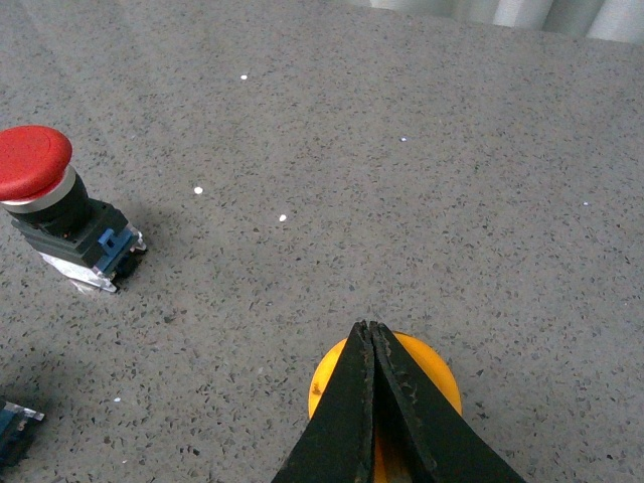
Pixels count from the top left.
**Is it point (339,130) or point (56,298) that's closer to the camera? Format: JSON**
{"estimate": "point (56,298)"}

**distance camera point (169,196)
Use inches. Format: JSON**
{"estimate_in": 9.5}

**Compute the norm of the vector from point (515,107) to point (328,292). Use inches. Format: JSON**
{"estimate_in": 7.7}

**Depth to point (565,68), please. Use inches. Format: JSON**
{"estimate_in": 12.0}

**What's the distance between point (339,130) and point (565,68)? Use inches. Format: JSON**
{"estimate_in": 7.4}

